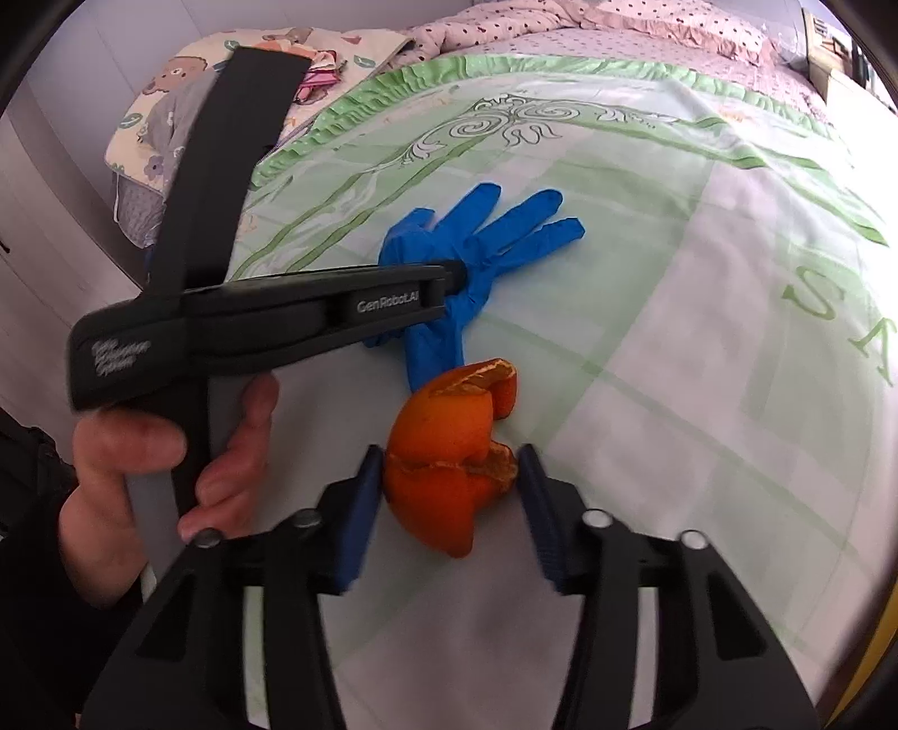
Suppose the glove and the orange peel traded spots. Would the glove then be farther from the camera than the orange peel? Answer in JSON.
Answer:
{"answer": "no"}
Would the camera flash's light be stronger by the time it reached the orange peel than at the glove? Answer in JSON.
Answer:
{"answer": "yes"}
